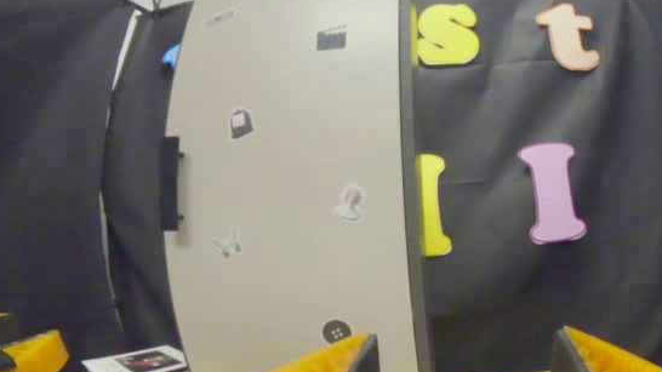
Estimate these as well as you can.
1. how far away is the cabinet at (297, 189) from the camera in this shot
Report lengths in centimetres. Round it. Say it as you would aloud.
Fifty-one centimetres
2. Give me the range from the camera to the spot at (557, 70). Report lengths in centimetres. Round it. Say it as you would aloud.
Ninety-five centimetres
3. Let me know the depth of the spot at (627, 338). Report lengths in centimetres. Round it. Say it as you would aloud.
Seventy-nine centimetres
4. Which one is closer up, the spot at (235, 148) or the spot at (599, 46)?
The spot at (235, 148)
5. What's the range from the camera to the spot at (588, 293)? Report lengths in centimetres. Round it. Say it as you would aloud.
Eighty-four centimetres
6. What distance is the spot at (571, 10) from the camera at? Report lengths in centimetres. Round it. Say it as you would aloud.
Ninety-six centimetres
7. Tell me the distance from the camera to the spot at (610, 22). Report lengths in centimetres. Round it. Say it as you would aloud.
Ninety centimetres
